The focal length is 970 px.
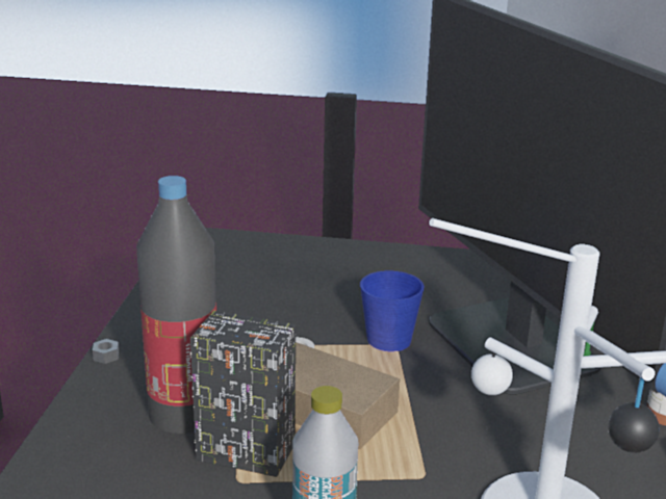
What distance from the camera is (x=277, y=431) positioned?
1.074 m

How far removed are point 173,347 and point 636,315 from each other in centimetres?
53.6

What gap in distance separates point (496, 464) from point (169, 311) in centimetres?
42.1

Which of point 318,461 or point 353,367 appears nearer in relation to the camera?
point 318,461

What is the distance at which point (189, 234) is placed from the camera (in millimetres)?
1080

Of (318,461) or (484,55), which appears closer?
(318,461)

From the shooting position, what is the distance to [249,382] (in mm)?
1054

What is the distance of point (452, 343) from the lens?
1.359 meters

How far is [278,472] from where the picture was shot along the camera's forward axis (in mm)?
1102

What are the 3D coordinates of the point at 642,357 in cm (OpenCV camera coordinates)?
(30.2, 10.5, 93.7)

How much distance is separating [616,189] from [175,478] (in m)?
0.602

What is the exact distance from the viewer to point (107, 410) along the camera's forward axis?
1.213 m

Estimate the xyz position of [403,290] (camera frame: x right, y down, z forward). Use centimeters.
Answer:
(10.1, 5.9, 137.9)

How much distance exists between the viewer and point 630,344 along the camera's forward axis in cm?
112.5

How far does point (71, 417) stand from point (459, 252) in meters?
0.731

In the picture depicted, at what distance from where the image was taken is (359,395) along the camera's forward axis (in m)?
1.162
